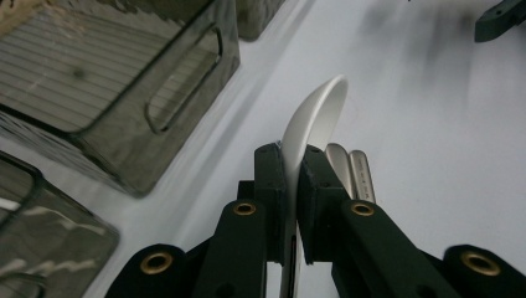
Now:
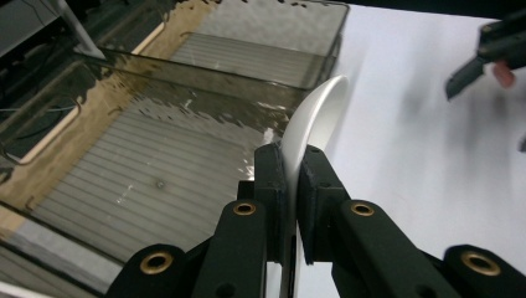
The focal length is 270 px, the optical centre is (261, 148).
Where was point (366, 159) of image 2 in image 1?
[318, 63]
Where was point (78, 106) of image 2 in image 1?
out of view
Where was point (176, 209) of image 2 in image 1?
[94, 97]
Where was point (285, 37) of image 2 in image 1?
out of view
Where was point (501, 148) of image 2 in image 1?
[463, 62]
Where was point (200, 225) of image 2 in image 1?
[118, 114]
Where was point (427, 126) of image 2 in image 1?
[389, 37]
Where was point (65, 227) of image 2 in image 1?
out of view
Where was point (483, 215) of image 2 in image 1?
[434, 119]
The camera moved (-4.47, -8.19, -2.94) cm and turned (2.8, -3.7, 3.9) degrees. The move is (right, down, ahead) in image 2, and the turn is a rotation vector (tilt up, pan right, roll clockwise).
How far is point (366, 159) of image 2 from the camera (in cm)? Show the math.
Match in image 1: (318, 63)
Lens distortion: small
With the camera's turn undone = (318, 63) rotated by (-2.8, 3.7, -3.9) degrees = (330, 72)
Disparity in y = 72 − 159 = -87 px
Pixels from centre = 72 − 148 = -76 px
Depth = (focal length × move down − pixels from centre × move ahead) / disparity = (270 × (-8.19) − (-76) × (-2.94)) / (-87) = (-2211.3 − 223.44) / (-87) = -2434.74 / (-87) = 28.0 cm
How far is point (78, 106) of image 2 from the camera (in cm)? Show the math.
Match in image 1: out of view, so can't triangulate
Depth ≈ 31.1 cm
